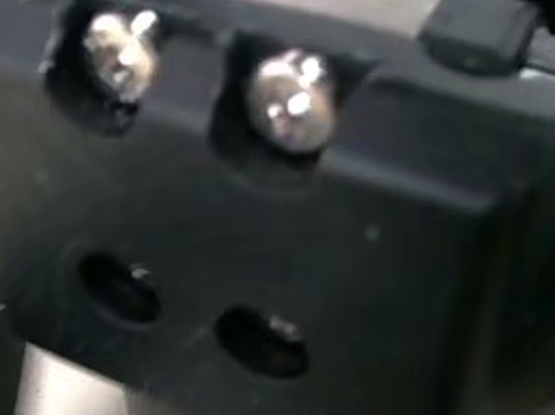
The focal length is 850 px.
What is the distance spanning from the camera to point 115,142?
0.05m

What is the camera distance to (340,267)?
50 millimetres

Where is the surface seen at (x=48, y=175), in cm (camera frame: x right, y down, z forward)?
(-1.5, -0.2, 5.5)

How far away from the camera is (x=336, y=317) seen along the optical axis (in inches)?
2.05

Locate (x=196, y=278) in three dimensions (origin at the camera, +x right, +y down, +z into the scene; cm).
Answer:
(-0.5, 0.4, 5.5)

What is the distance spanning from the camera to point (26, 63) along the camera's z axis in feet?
0.17

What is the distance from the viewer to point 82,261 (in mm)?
58

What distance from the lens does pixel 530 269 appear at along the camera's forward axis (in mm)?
50

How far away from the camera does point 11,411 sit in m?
0.09

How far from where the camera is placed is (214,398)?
5.9 centimetres

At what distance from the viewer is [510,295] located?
50mm

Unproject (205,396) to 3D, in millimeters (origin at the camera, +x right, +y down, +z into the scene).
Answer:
(-5, 13, 60)

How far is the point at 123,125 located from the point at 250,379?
0.73 inches
